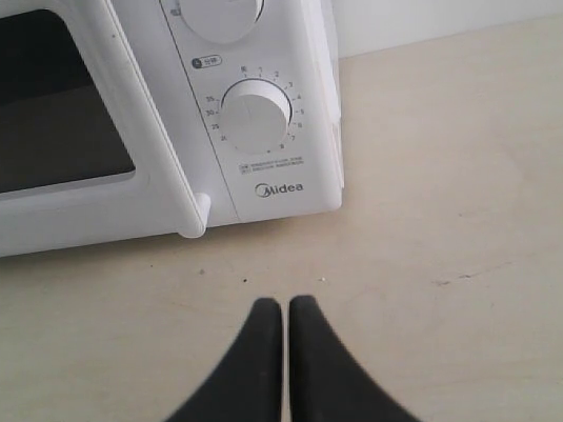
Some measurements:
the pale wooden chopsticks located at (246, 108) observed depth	Not found
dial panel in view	Yes
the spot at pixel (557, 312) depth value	0.306 metres
